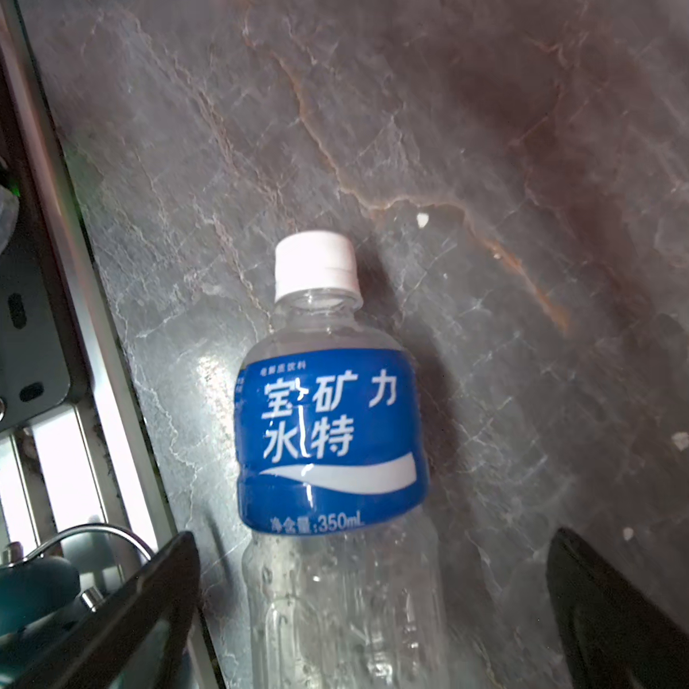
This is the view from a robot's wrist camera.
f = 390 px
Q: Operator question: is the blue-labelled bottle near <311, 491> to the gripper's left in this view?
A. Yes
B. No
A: A
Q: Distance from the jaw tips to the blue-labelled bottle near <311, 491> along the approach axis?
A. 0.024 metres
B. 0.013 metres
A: B
